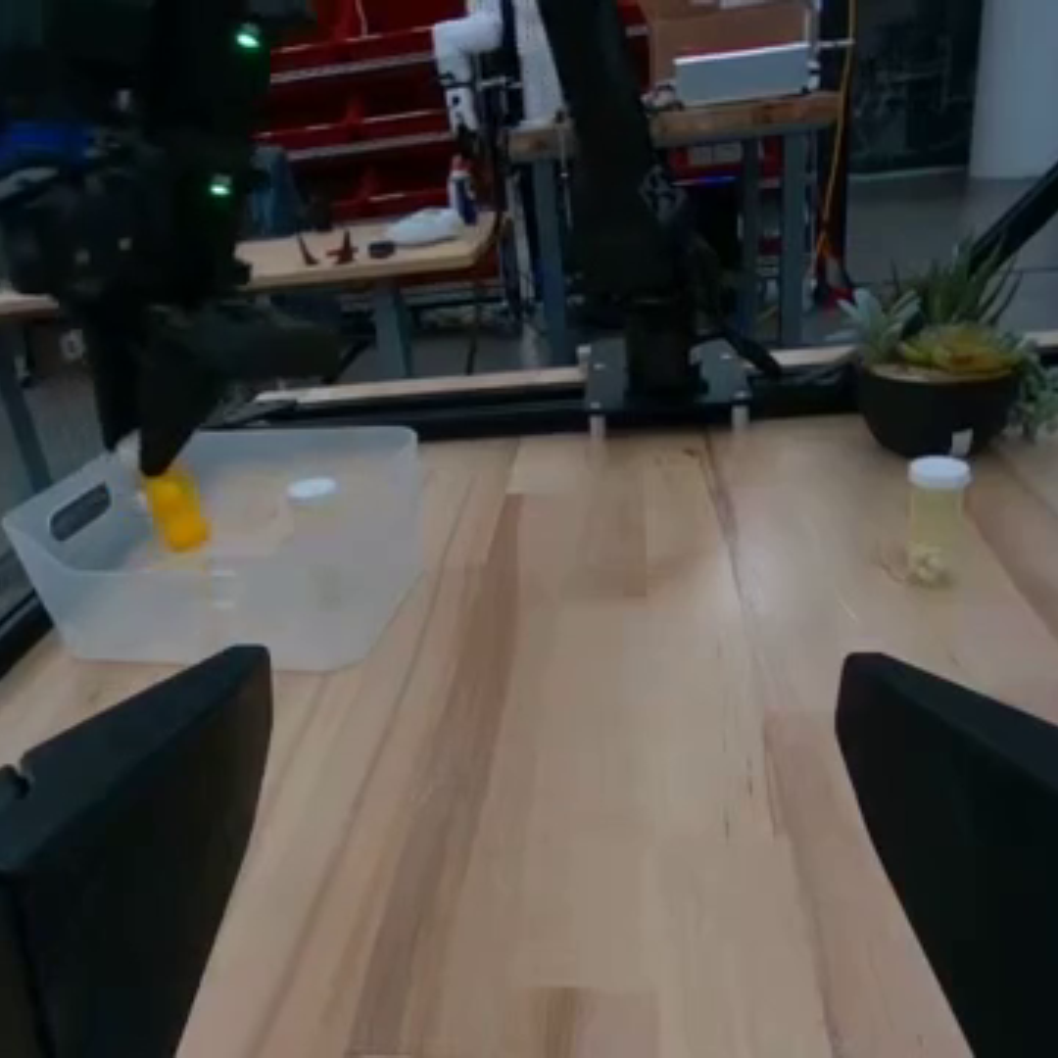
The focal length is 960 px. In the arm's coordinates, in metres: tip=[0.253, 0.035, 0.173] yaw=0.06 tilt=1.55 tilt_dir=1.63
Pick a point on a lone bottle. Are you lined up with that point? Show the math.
Lone bottle: at (938, 515)
Where the gripper would land if it went straight down: below the image
Gap right in the image ~ 0.196 m
Gap up in the image ~ 0.342 m
Image right, in the arm's axes = (cos(yaw), sin(yaw)) = (cos(0.06), sin(0.06)) = (0.998, 0.060)
Image up, in the arm's axes = (-sin(yaw), cos(yaw)) = (-0.060, 0.998)
Move = gap right * image right + gap up * image up = 0.196 * (0.998, 0.060) + 0.342 * (-0.060, 0.998) = (0.175, 0.353) m
New position = tip + move = (0.253, 0.035) + (0.175, 0.353) = (0.428, 0.388) m
Length of the move = sqrt(0.175**2 + 0.353**2) = 0.394 m
Lined up (within 0.02 m)? 0.394 >= 0.02, so no
